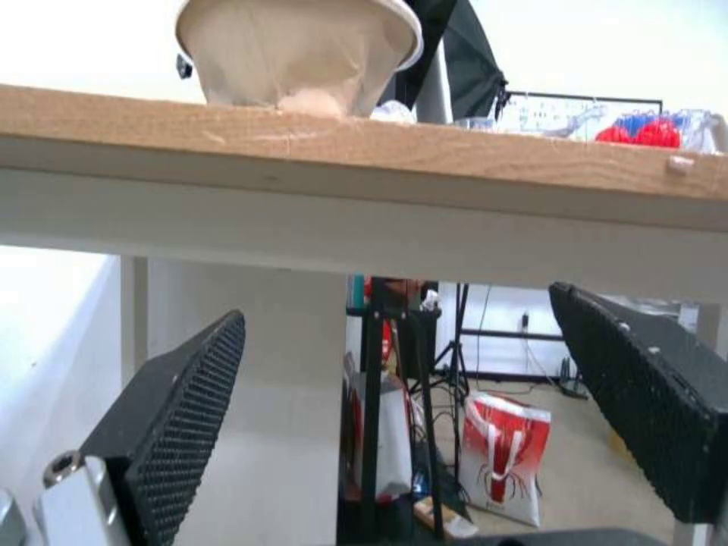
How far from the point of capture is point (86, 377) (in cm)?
83.8

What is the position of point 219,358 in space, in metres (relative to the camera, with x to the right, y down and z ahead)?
(-0.038, 0.015, 0.096)

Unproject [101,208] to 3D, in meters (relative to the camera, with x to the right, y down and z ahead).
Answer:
(-0.210, -0.044, 0.291)

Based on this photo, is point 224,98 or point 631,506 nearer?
point 224,98

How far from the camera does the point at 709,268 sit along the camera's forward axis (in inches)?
11.91

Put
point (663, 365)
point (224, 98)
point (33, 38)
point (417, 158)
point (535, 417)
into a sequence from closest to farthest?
point (663, 365), point (417, 158), point (224, 98), point (33, 38), point (535, 417)

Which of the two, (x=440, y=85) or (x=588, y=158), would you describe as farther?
(x=440, y=85)

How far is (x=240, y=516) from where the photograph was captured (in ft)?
2.84

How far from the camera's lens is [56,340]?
83.0 cm

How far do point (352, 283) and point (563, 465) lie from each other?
54.46 inches

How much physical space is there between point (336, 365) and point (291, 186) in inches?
24.73

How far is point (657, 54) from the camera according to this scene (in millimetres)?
2595

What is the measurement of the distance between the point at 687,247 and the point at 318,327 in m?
0.68

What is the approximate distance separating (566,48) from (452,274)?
2.96m

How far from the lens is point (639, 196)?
0.697 ft

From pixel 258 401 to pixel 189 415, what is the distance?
82.3 centimetres

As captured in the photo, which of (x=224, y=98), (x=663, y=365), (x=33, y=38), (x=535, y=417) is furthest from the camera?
(x=535, y=417)

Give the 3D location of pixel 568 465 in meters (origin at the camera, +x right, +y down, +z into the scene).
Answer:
(0.981, 0.661, 1.751)

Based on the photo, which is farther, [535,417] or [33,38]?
[535,417]

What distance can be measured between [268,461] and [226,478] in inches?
4.10

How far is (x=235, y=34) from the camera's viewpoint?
0.24 m

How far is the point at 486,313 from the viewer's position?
2942 mm

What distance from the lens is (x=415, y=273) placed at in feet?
0.97
